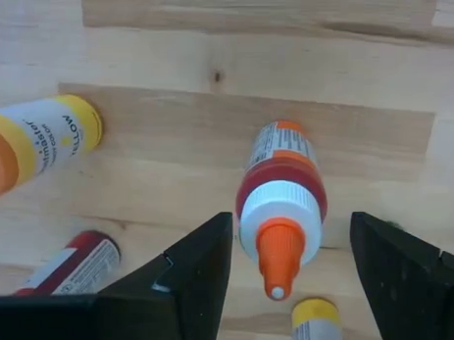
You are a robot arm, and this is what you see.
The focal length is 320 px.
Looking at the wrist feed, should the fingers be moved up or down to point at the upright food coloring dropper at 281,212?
up
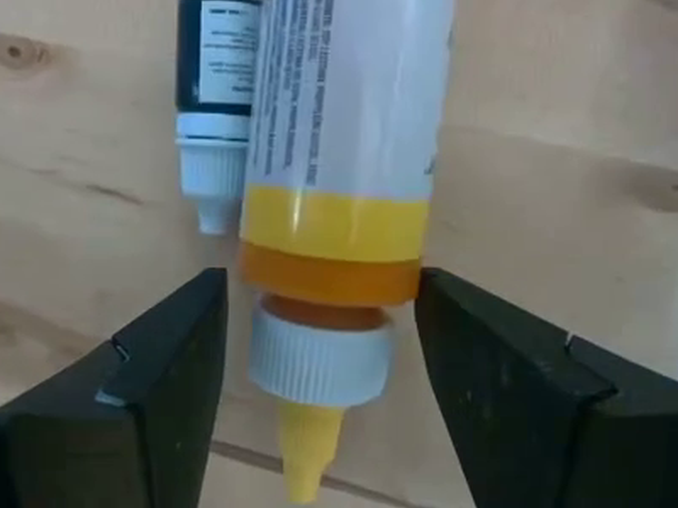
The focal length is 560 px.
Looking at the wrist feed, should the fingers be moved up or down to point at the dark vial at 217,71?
up
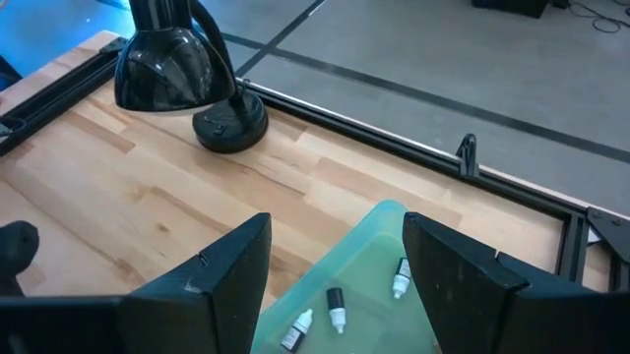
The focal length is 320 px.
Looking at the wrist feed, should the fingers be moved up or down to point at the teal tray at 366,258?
down
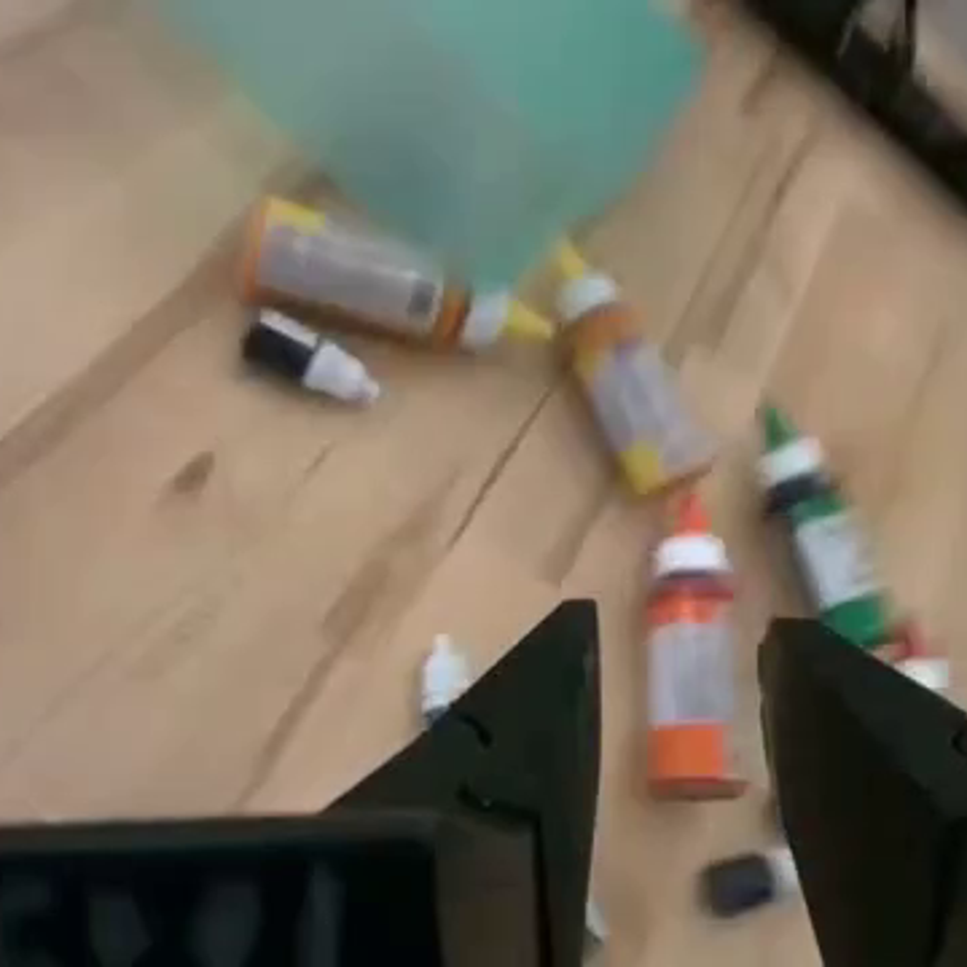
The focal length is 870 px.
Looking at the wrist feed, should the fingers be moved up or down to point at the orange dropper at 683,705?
down
